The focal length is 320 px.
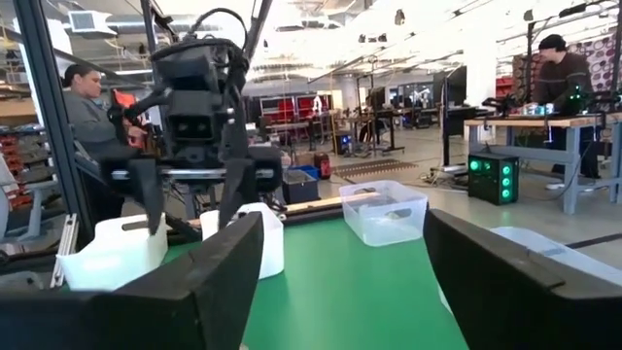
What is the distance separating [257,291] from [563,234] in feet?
9.873

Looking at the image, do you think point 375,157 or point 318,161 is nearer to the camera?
point 318,161

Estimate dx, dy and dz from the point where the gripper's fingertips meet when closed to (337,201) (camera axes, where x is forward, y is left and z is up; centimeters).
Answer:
(79.4, -6.8, -6.0)

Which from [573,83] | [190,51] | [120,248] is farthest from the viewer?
[573,83]

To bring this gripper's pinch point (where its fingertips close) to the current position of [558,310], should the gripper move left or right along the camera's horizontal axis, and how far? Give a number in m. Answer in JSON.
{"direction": "right", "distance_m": 0.034}

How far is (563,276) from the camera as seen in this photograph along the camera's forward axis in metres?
0.061

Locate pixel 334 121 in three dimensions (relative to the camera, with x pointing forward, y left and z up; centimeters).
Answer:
(548.5, -42.6, 92.8)

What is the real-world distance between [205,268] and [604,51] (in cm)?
455.7

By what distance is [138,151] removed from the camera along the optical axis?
32.6cm

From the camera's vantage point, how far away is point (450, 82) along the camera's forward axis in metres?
4.363

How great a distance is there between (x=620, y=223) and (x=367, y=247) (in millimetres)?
3280

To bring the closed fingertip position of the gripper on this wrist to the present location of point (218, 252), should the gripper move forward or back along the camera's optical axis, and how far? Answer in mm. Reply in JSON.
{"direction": "back", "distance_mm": 36}

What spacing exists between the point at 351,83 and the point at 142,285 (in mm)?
5782

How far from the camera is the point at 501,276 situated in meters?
0.069

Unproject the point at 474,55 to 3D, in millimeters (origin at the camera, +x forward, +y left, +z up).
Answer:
(4320, -2275, 1638)

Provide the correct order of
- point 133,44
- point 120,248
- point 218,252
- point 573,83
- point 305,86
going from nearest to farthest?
1. point 218,252
2. point 120,248
3. point 573,83
4. point 133,44
5. point 305,86

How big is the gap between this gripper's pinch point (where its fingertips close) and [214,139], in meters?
0.265

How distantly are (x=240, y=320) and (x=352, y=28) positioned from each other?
593.9cm

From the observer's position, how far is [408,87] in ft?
18.111

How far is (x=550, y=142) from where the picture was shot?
334.2 centimetres

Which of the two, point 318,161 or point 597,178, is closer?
point 597,178

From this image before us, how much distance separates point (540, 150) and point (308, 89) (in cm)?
348.4

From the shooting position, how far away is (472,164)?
3.793 metres

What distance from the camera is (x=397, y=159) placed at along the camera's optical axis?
528.0cm

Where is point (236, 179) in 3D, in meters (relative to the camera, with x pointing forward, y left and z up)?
(0.321, 0.075, -0.005)

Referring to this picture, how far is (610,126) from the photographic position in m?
3.283

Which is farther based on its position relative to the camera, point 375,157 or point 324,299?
point 375,157
